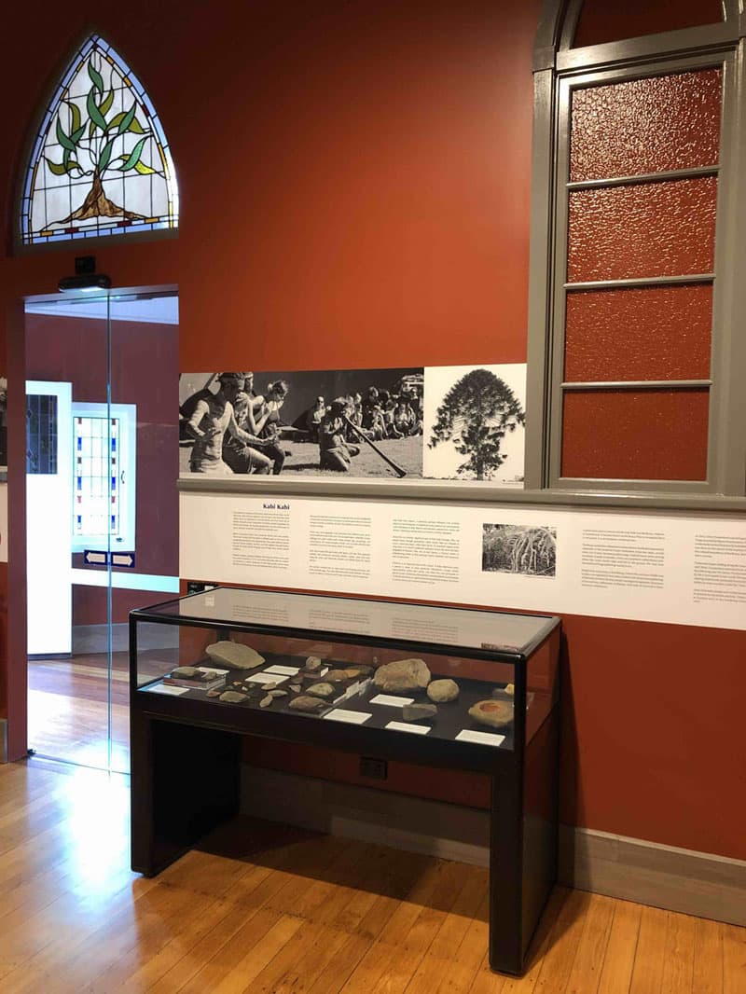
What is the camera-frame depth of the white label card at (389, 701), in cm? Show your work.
Edge pixels: (371, 698), (411, 703)
Physical span across the view ~ 12.9 cm
Apparent span = sqrt((411 - 371)**2 + (703 - 698)**2) = 40 px
Focal length ~ 820 px
Distance from the camera = focal length * physical span / apparent span = 820 * 12.9 / 40 = 264.4 cm
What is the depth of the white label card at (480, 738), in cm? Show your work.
Edge pixels: (457, 734), (503, 741)
Physical span across the view ~ 14.0 cm
Apparent span = sqrt((503 - 457)**2 + (741 - 734)**2) = 47 px
Distance from the camera = focal length * physical span / apparent span = 820 * 14.0 / 47 = 244.3 cm
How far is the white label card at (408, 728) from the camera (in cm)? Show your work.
Edge pixels: (387, 724), (429, 731)
Physical span across the view ~ 13.2 cm
Apparent span = sqrt((429 - 387)**2 + (731 - 724)**2) = 43 px
Distance from the camera = focal length * physical span / apparent span = 820 * 13.2 / 43 = 251.7 cm
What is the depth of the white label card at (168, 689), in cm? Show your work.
Edge pixels: (148, 686), (186, 691)
Physical span across the view ~ 13.7 cm
Apparent span = sqrt((186 - 148)**2 + (691 - 686)**2) = 38 px
Distance from the camera = focal length * physical span / apparent span = 820 * 13.7 / 38 = 295.6 cm
